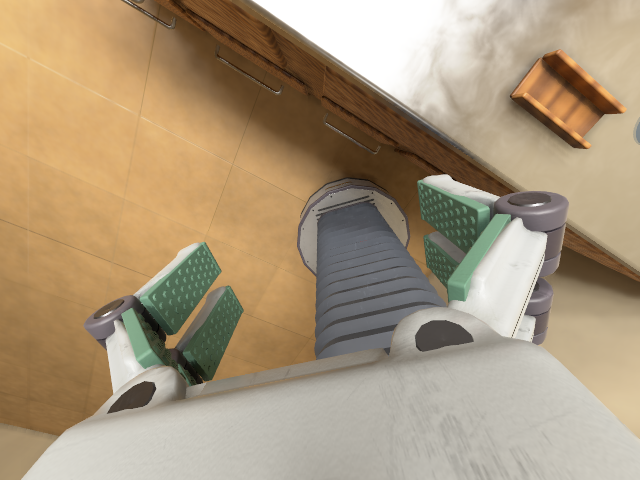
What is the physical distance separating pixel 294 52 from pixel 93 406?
3466mm

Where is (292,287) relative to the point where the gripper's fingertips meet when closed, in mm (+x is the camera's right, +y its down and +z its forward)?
(-196, 332, 1534)

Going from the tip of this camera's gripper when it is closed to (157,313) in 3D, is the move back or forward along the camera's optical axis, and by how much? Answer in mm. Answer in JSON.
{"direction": "back", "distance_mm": 41}

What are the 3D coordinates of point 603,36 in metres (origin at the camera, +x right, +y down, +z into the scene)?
(0.430, -0.309, 0.353)

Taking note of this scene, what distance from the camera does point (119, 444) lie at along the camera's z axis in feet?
0.11

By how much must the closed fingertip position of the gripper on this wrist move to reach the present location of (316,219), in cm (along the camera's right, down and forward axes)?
(-1.7, -11.0, 103.5)

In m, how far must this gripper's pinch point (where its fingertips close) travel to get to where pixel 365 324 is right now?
0.39

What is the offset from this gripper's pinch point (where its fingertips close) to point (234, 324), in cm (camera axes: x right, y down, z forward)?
(-4.8, 4.0, 0.3)

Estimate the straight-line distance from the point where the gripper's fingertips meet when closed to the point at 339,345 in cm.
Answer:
36.5

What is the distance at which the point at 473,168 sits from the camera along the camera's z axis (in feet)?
1.71

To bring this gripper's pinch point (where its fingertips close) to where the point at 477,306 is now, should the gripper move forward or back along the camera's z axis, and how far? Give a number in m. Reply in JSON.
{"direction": "back", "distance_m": 0.083}

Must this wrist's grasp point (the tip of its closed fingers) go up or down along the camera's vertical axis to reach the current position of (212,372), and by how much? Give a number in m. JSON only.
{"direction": "down", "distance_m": 0.053}

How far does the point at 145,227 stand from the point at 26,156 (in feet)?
2.19

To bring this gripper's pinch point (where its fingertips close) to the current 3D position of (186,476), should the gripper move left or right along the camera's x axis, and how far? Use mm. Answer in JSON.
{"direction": "left", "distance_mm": 16}

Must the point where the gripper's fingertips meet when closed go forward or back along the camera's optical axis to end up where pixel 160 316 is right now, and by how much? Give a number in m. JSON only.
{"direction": "back", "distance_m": 0.041}

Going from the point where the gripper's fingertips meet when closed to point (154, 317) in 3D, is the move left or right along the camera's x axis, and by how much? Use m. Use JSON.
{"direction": "left", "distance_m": 0.063}

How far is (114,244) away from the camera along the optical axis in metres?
1.51

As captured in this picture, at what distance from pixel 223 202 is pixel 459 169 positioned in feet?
4.01

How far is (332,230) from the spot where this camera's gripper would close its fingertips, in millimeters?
812

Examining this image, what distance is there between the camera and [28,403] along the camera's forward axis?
2260 mm
